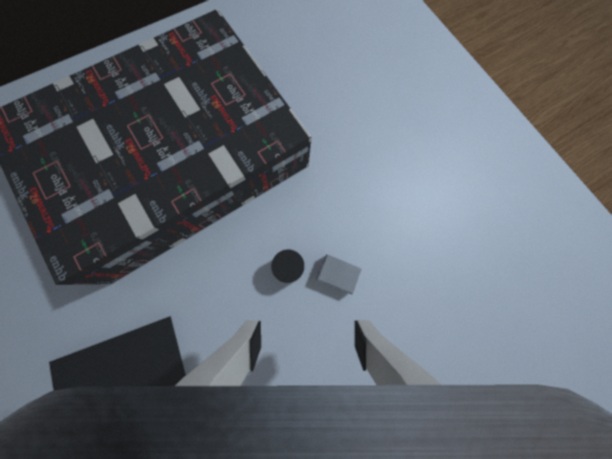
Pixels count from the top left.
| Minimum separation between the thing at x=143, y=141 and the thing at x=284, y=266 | 2.6 in |
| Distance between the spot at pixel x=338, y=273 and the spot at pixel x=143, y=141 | 8.0 in |
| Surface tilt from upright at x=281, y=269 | 90 degrees |
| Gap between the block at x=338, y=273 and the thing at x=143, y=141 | 3.6 in |
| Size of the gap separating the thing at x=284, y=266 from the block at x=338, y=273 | 0.6 in |
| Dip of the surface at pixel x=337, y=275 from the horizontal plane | 0 degrees |
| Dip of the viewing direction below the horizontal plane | 78 degrees |
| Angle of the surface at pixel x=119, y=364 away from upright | 90 degrees |
